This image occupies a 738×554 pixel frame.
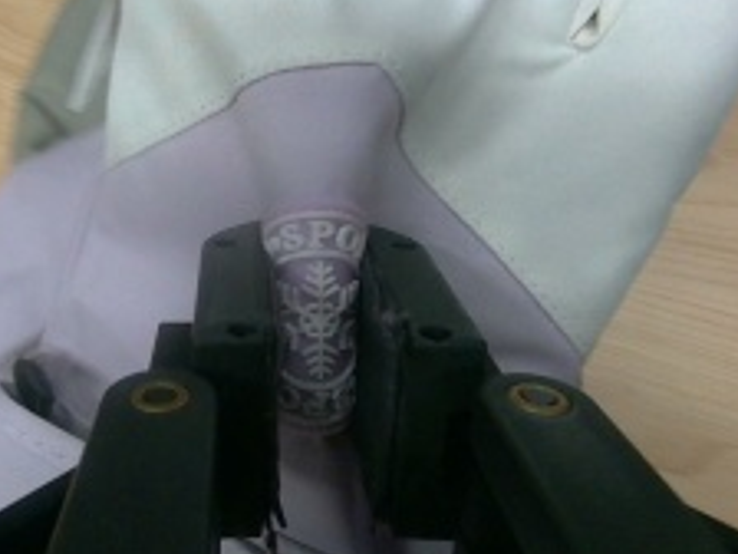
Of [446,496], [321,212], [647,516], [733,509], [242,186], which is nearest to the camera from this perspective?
[647,516]

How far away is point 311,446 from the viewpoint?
0.099 meters

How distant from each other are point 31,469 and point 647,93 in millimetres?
157

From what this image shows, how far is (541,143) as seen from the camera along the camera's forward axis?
0.141 meters

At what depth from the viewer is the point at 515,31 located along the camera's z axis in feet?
0.475

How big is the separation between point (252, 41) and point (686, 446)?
0.184m

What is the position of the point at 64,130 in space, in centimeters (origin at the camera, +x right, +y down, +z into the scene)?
(-10.9, -5.3, 24.0)

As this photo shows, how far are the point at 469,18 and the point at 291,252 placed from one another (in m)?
0.067

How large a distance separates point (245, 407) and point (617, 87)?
0.330 feet

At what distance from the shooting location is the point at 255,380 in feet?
0.252

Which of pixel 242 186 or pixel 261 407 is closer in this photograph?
pixel 261 407

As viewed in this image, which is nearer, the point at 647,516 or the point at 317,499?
the point at 647,516

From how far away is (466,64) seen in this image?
5.63 inches

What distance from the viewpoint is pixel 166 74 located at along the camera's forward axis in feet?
0.478

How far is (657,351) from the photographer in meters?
0.249

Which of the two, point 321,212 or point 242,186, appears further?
point 242,186

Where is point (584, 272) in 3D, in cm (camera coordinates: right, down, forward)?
(4.0, -0.1, 14.5)

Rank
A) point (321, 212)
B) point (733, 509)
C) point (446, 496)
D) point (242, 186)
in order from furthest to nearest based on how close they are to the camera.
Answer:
point (733, 509) → point (242, 186) → point (321, 212) → point (446, 496)

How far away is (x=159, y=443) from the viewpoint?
0.206 ft

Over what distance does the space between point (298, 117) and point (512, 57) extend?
4.6 cm

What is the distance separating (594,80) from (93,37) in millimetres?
192

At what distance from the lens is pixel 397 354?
3.16 inches

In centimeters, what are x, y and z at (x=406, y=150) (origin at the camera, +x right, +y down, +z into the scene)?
(0.7, -2.4, 13.9)
